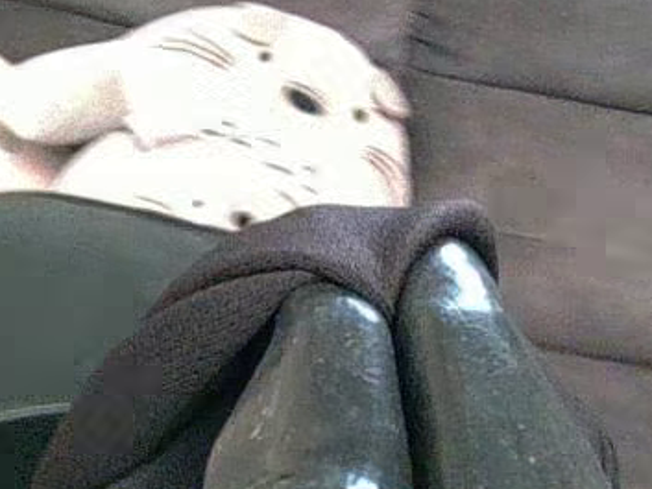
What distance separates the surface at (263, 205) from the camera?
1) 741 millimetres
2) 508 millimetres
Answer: 1) 741 millimetres
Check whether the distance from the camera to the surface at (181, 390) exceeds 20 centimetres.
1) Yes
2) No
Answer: 2) No
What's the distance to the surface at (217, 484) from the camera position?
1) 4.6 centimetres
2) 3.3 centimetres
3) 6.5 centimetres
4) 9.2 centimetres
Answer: 3) 6.5 centimetres
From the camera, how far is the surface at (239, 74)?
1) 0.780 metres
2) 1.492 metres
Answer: 1) 0.780 metres
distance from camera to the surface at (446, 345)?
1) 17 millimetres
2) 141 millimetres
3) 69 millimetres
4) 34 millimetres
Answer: 3) 69 millimetres
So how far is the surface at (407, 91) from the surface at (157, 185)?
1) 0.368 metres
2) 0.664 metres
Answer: 1) 0.368 metres
